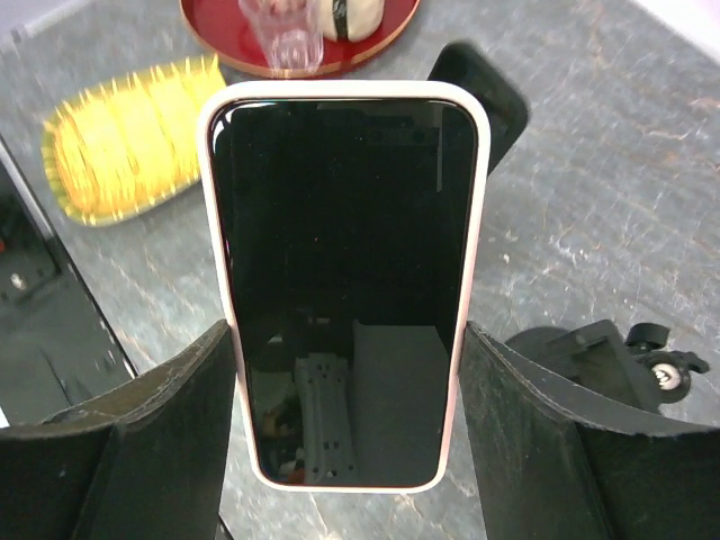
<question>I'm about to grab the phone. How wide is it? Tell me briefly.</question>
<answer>Approximately 2.9 inches.</answer>
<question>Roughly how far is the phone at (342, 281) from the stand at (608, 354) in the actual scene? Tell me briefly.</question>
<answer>6.4 inches or so.</answer>
